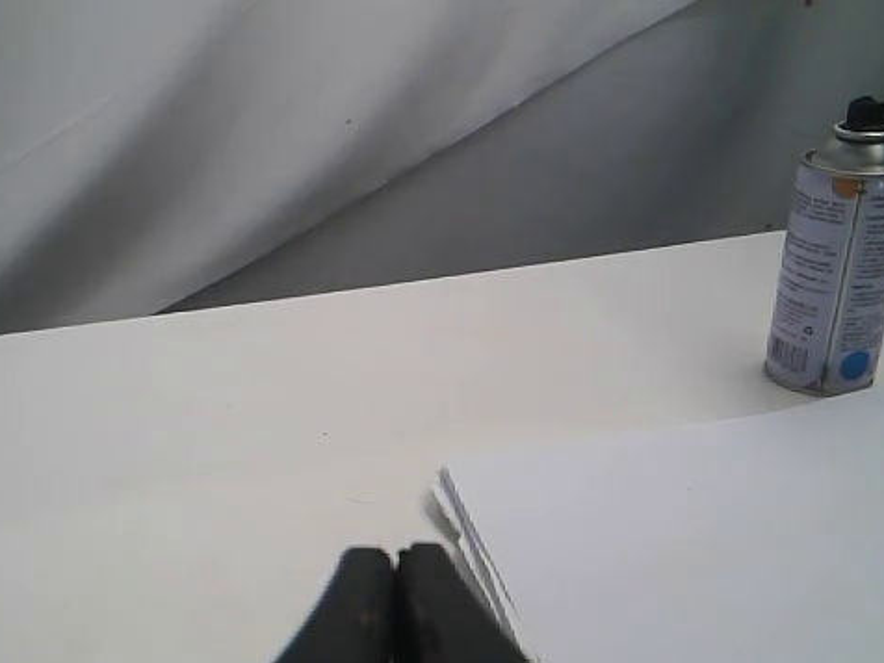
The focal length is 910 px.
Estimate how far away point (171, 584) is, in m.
0.43
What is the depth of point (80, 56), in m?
0.88
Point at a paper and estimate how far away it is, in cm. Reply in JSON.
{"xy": [725, 578], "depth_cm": 40.2}
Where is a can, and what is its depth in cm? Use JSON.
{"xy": [840, 260], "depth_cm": 49.6}
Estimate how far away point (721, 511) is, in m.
0.44
